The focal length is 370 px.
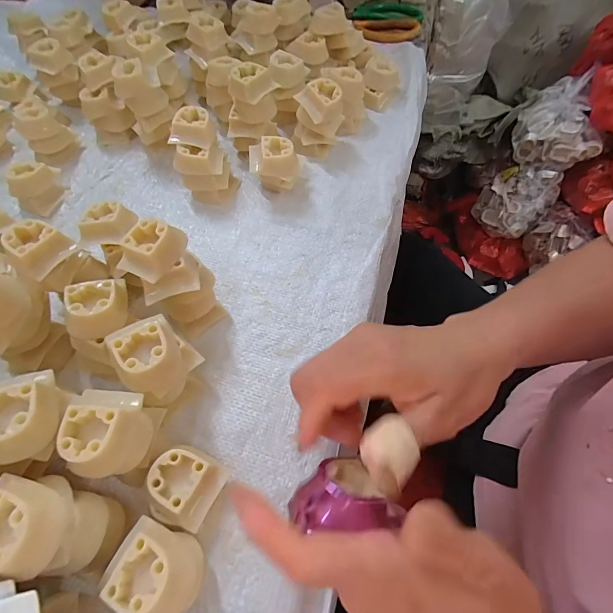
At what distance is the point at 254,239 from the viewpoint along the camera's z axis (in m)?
0.348

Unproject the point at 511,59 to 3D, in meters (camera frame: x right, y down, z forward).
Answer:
(0.608, -0.734, 1.098)

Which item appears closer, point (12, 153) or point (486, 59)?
point (12, 153)

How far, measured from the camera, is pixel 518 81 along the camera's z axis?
3.739 ft

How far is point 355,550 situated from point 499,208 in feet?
3.683

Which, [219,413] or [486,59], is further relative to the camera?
[486,59]

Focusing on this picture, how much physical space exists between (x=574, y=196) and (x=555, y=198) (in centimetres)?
4.7

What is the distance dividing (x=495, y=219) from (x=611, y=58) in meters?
0.460

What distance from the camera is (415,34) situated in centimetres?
51.8

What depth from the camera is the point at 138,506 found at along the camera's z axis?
0.238 metres

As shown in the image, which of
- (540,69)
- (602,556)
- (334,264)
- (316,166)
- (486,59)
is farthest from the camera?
(540,69)

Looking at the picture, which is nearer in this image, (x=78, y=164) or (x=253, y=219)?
(x=253, y=219)

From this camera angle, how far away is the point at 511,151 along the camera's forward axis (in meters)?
1.132

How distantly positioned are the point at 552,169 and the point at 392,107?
0.826 m

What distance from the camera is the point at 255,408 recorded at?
266 millimetres

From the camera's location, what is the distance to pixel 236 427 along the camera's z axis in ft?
0.850

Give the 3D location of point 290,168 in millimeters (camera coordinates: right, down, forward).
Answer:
(-15, -127, 342)

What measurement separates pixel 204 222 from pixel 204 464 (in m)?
0.225

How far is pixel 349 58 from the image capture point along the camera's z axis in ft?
1.536

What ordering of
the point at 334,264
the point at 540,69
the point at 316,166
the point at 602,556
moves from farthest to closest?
the point at 540,69, the point at 316,166, the point at 334,264, the point at 602,556

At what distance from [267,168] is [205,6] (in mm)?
328

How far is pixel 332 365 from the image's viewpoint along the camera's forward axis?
0.182 metres

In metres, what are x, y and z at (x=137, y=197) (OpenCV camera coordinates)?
(-0.173, -0.112, 0.377)
